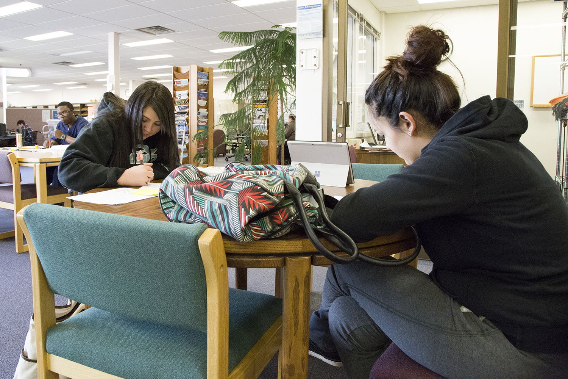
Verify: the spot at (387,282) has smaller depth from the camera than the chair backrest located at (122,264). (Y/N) N
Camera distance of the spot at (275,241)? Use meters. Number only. 1.29
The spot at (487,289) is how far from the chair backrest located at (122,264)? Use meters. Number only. 0.96
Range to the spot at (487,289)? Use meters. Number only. 1.29
